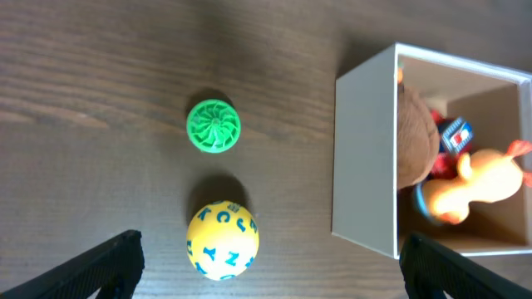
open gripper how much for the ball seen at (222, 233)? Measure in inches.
That'd be about 2.3 inches.
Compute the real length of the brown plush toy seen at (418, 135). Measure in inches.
It measures roughly 3.5 inches.
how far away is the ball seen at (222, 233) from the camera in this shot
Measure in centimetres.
The camera is 21.8 centimetres from the ball seen at (222, 233).
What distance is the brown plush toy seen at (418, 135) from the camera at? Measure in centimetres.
Roughly 24.9 centimetres.
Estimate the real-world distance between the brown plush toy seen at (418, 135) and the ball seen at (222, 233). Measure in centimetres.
Roughly 19.6 centimetres.
